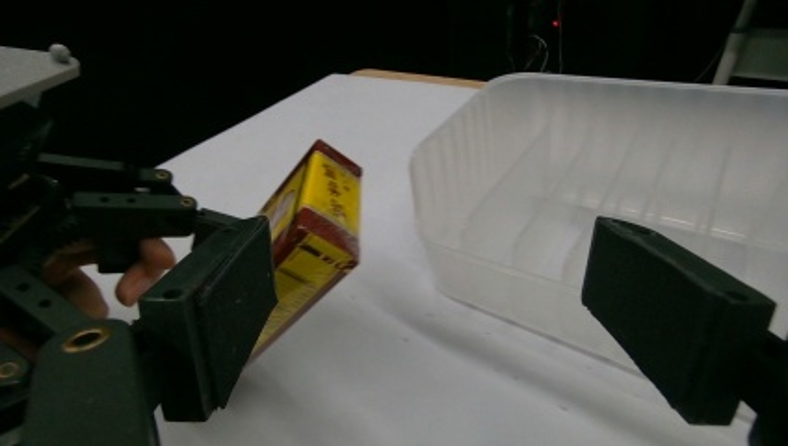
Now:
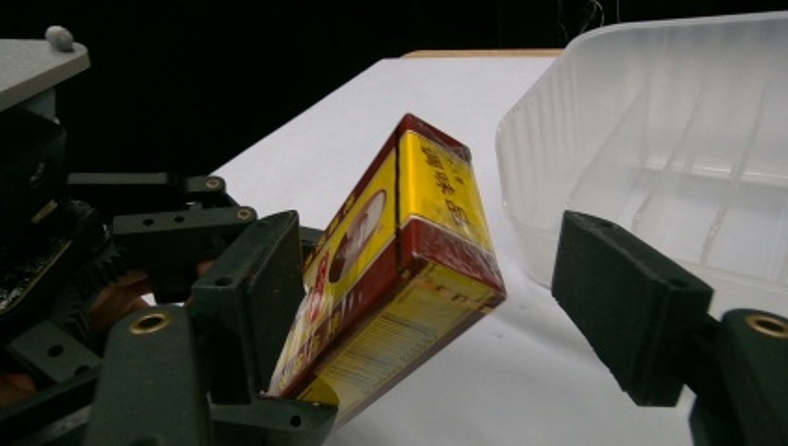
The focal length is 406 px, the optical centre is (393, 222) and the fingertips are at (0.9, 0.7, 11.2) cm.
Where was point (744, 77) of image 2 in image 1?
[619, 127]
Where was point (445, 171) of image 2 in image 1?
[337, 181]
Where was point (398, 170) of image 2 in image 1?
[304, 177]
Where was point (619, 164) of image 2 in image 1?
[519, 192]
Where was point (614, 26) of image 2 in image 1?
[522, 74]
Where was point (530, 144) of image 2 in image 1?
[442, 169]
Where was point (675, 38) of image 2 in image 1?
[570, 90]
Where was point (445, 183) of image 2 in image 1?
[334, 188]
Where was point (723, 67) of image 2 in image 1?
[605, 119]
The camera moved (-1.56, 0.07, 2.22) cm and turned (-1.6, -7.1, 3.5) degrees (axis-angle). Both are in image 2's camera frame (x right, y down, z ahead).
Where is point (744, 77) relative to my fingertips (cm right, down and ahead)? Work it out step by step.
Match in image 1: (619, 127)
Lens distortion: small
Without the rotation = (619, 127) rotated by (1.6, 7.1, -3.5) degrees = (685, 90)
Parallax in x = 685 - 744 = -59 px
Pixels from centre = 685 - 393 = 292 px
Depth = (focal length * move right - pixels from centre * move ahead) / parallax = (406 * (-1.56) - 292 * 2.22) / (-59) = (-633.36 - 648.24) / (-59) = -1281.6 / (-59) = 21.7 cm
Right of the camera: about 19.0 cm
Down from the camera: about -7.9 cm
Offset = (right, down, depth) - fingertips = (19.0, -7.9, 21.7) - (0.9, 0.7, 11.2) = (18.1, -8.6, 10.5) cm
Between the fingers? no
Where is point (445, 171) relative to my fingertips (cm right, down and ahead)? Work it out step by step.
Match in image 1: (337, 181)
Lens distortion: small
Without the rotation = (337, 181) rotated by (1.6, 7.1, -3.5) degrees = (385, 172)
Parallax in x = 385 - 445 = -60 px
Pixels from centre = 385 - 393 = -8 px
Depth = (focal length * move right - pixels from centre * move ahead) / parallax = (406 * (-1.56) - (-8) * 2.22) / (-60) = (-633.36 - (-17.76)) / (-60) = -615.6 / (-60) = 10.3 cm
Right of the camera = (x - centre x) * depth / focal length = (445 - 393) * 10.3 / 406 = 1.3 cm
Down from the camera = (y - centre y) * depth / focal length = (171 - 222) * 10.3 / 406 = -1.3 cm
Offset = (right, down, depth) - fingertips = (1.3, -1.3, 10.3) - (0.9, 0.7, 11.2) = (0.4, -2.0, -0.9) cm
Between the fingers? no
